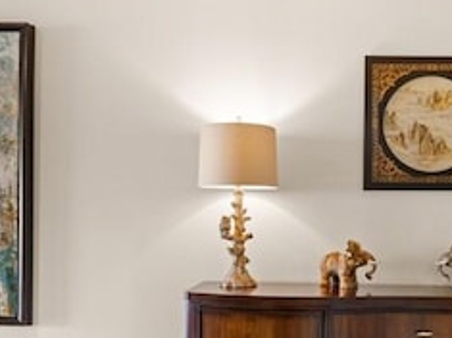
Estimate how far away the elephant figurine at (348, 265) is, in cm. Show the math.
Endpoints: (319, 267), (378, 267)
Real span ~ 24.2 cm
Apparent span = 378 - 319 = 59 px
Focal length ~ 550 px
Depth = focal length * real span / apparent span = 550 * 24.2 / 59 = 225.6 cm
